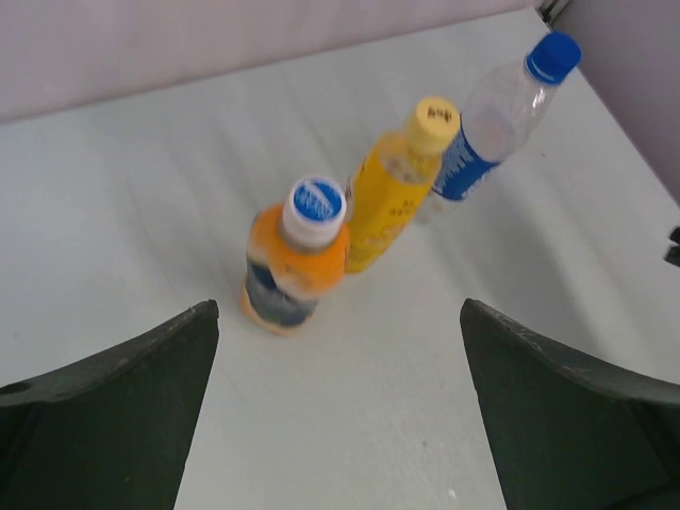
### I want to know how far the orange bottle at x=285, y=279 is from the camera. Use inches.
10 inches

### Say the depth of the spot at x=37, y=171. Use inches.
15 inches

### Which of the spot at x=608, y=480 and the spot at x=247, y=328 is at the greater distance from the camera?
the spot at x=247, y=328

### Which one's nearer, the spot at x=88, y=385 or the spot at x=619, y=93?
the spot at x=88, y=385

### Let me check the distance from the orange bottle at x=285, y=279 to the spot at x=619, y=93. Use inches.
27 inches

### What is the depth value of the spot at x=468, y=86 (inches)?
22 inches

